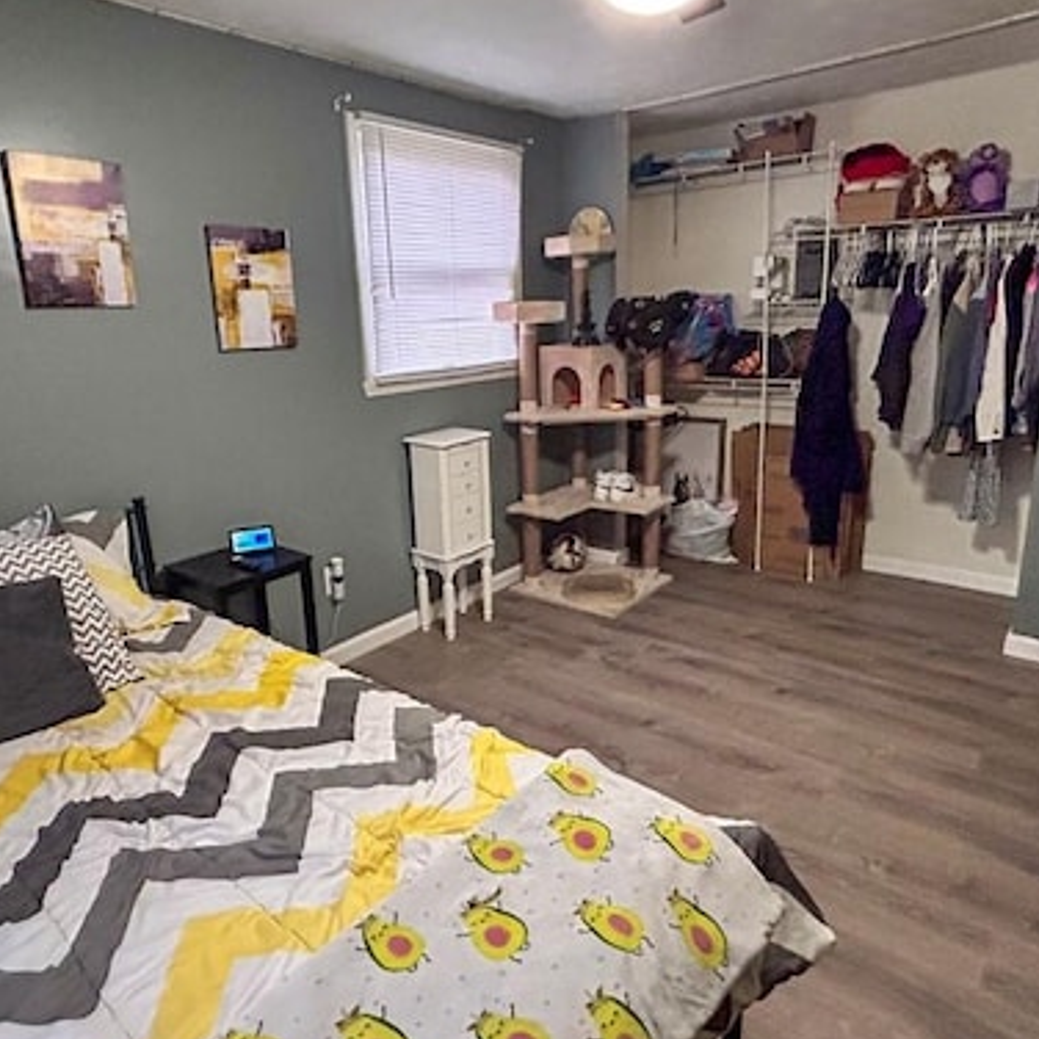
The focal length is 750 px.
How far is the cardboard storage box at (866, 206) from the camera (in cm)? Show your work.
Opposite edges: (835, 207), (904, 202)
True size ≈ 32.3 cm
Apparent size = √((904 - 835)² + (207 - 202)²) = 69 px
Distance from the camera = focal length × true size / apparent size = 750 × 32.3 / 69 = 351.1 cm
